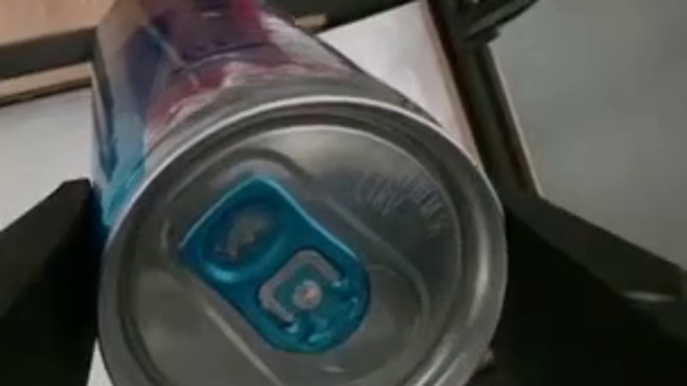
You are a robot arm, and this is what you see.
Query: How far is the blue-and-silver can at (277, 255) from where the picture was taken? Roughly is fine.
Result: Along the camera's viewing axis, the blue-and-silver can at (277, 255) is 0.09 meters out.
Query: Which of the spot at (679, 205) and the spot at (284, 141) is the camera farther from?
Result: Of the two, the spot at (679, 205) and the spot at (284, 141), the farther is the spot at (679, 205).
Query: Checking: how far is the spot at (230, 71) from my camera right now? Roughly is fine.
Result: In this image, the depth of the spot at (230, 71) is roughly 0.10 meters.
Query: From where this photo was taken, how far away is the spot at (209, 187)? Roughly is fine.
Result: The spot at (209, 187) appears at a camera distance of 0.09 meters.
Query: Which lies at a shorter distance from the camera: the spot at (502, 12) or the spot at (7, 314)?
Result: For the spot at (502, 12) versus the spot at (7, 314), closer to the camera is the spot at (7, 314).
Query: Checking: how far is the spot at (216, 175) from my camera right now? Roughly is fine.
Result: The photo places the spot at (216, 175) at a depth of 0.09 meters.
